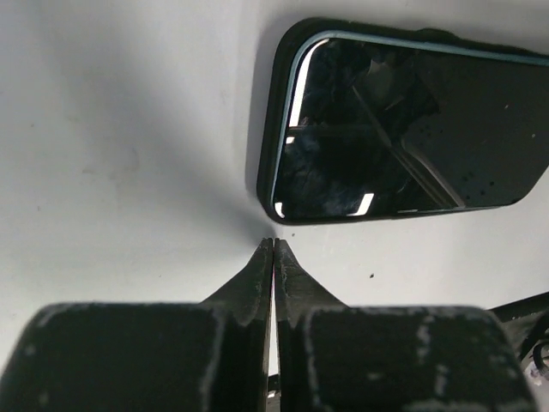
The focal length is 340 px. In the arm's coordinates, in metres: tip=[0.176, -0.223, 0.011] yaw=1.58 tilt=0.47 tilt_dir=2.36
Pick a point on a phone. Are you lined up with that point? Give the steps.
Phone: at (391, 124)
Spot straight below the gripper: (271, 241)
Offset right in the picture ≈ 0.043 m
Offset up in the picture ≈ 0.053 m
Picture right, in the arm's axes = (cos(yaw), sin(yaw)) = (cos(1.58), sin(1.58)) = (-0.009, 1.000)
Picture up, in the arm's axes = (-sin(yaw), cos(yaw)) = (-1.000, -0.009)
Move = offset right * picture right + offset up * picture up = 0.043 * (-0.009, 1.000) + 0.053 * (-1.000, -0.009) = (-0.053, 0.043) m
New position = tip + move = (0.176, -0.223) + (-0.053, 0.043) = (0.123, -0.180) m
Length of the move = sqrt((-0.053)^2 + 0.043^2) = 0.068 m
Lined up (within 0.02 m)? 0.068 >= 0.02, so no
